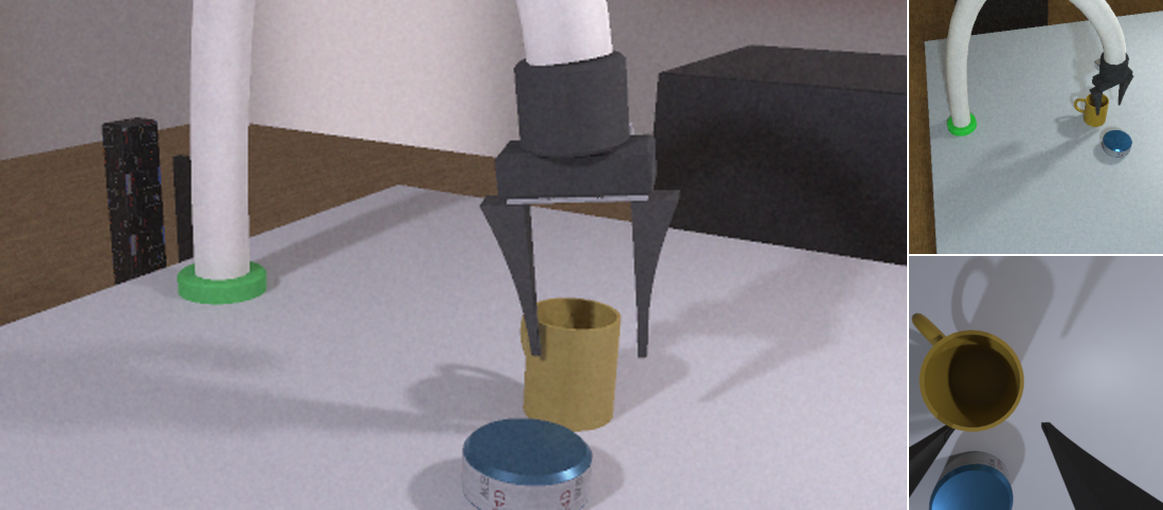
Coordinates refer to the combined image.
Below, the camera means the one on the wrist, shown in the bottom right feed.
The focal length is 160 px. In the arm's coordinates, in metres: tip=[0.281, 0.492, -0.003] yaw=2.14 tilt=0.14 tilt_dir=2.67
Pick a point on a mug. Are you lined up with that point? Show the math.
Mug: pixel (969, 377)
Going straight down, the gripper lands at: (995, 408)
Gap right in the image: about -0.030 m
Gap up in the image: about 0.038 m
Image right, in the arm's axes = (cos(yaw), sin(yaw)) = (cos(2.14), sin(2.14)) = (-0.539, 0.842)
Image up, in the arm's axes = (-sin(yaw), cos(yaw)) = (-0.842, -0.539)
Move = gap right * image right + gap up * image up = -0.030 * (-0.539, 0.842) + 0.038 * (-0.842, -0.539) = (-0.016, -0.046) m
Target = tip + move = (0.281, 0.492) + (-0.016, -0.046) = (0.265, 0.446) m
Distance to move = sqrt((-0.016)^2 + (-0.046)^2) = 0.049 m
Lined up (within 0.02 m)? 0.049 >= 0.02, so no
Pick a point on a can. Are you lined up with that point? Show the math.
Can: pixel (973, 484)
Going straight down, the gripper lands at: (995, 408)
Gap right in the image: about -0.025 m
Gap up in the image: about -0.068 m
Image right, in the arm's axes = (cos(yaw), sin(yaw)) = (cos(2.14), sin(2.14)) = (-0.539, 0.842)
Image up, in the arm's axes = (-sin(yaw), cos(yaw)) = (-0.842, -0.539)
Move = gap right * image right + gap up * image up = -0.025 * (-0.539, 0.842) + (-0.068) * (-0.842, -0.539) = (0.071, 0.016) m
Target = tip + move = (0.281, 0.492) + (0.071, 0.016) = (0.352, 0.508) m
Distance to move = sqrt(0.071^2 + 0.016^2) = 0.073 m
Lined up (within 0.02 m)? 0.073 >= 0.02, so no
